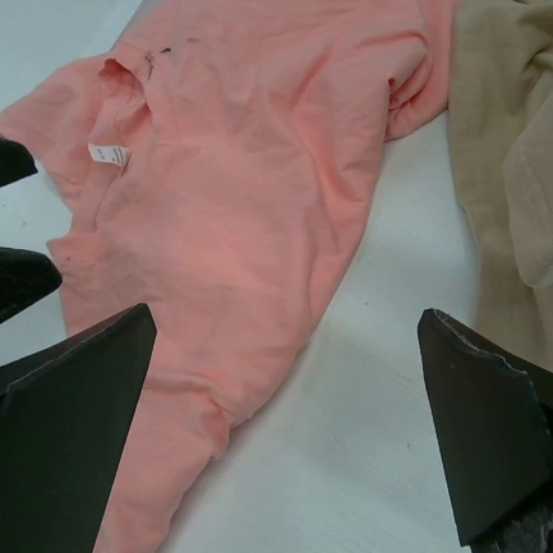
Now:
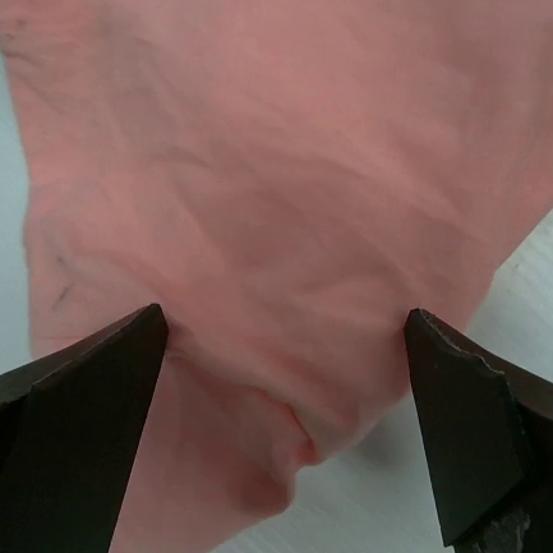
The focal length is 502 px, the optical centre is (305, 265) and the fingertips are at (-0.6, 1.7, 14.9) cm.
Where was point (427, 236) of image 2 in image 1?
[270, 304]
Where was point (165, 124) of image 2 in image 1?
[140, 287]
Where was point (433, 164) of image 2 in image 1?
[266, 276]
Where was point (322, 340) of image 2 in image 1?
[222, 365]
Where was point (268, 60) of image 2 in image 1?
[188, 250]
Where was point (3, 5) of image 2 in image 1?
[60, 252]
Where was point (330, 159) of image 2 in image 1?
[219, 284]
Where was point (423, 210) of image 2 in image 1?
[267, 294]
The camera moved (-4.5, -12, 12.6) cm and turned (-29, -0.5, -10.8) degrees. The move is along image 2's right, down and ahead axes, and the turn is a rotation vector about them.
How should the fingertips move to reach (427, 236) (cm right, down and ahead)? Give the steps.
In image 1: (270, 304)
Lens distortion: small
With the camera's turn undone = (270, 304) rotated by (29, 0.5, 10.8) degrees = (290, 29)
Parallax in y = 29 − 236 = -207 px
Pixels from centre = 29 − 265 = -236 px
Depth = (focal length × move down − pixels from centre × move ahead) ÷ parallax = (502 × (-12) − (-236) × 12.6) ÷ (-207) = (-6024 − (-2973.6)) ÷ (-207) = -3050.4 ÷ (-207) = 14.7 cm
Right of the camera = (x − centre x) × depth ÷ focal length = (427 − 305) × 14.7 ÷ 502 = 3.6 cm
Down from the camera = (y − centre y) × depth ÷ focal length = (236 − 265) × 14.7 ÷ 502 = -0.8 cm
Offset = (right, down, depth) − fingertips = (3.6, -0.8, 14.7) − (-0.6, 1.7, 14.9) = (4.2, -2.5, -0.2) cm
Between the fingers? no
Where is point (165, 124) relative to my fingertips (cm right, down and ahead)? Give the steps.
In image 1: (140, 287)
Lens distortion: small
With the camera's turn undone = (140, 287) rotated by (29, 0.5, 10.8) degrees = (148, -21)
Parallax in y = -21 − 124 = -145 px
Pixels from centre = -21 − 265 = -286 px
Depth = (focal length × move down − pixels from centre × move ahead) ÷ parallax = (502 × (-12) − (-286) × 12.6) ÷ (-145) = (-6024 − (-3603.6)) ÷ (-145) = -2420.4 ÷ (-145) = 16.7 cm
Right of the camera = (x − centre x) × depth ÷ focal length = (165 − 305) × 16.7 ÷ 502 = -4.7 cm
Down from the camera = (y − centre y) × depth ÷ focal length = (124 − 265) × 16.7 ÷ 502 = -4.7 cm
Offset = (right, down, depth) − fingertips = (-4.7, -4.7, 16.7) − (-0.6, 1.7, 14.9) = (-4.1, -6.4, 1.8) cm
Between the fingers? no
